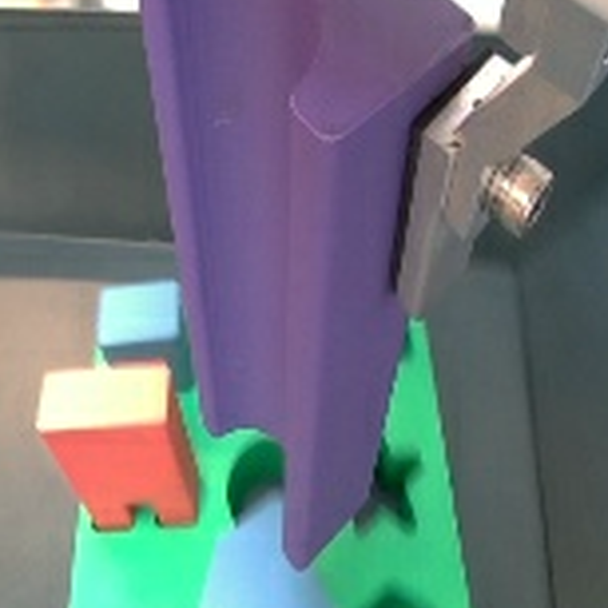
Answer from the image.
Distance of the point at (415,180) from the lens? Answer in a sentence.
It's about 4.6 inches away.
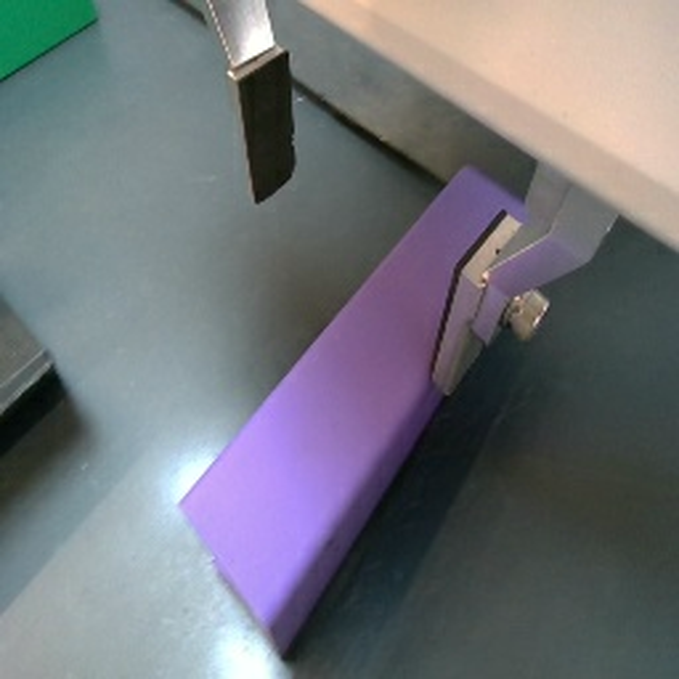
Distance of the point at (433,579) from the lens? Answer in a sentence.
It's about 5.1 inches away.
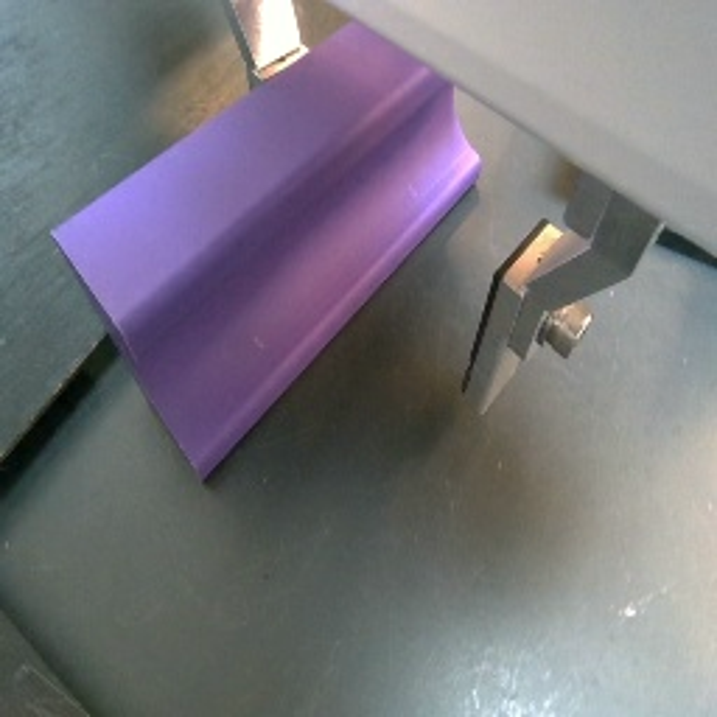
Distance of the point at (113,301) from the lens? Answer in a sentence.
It's about 3.9 inches away.
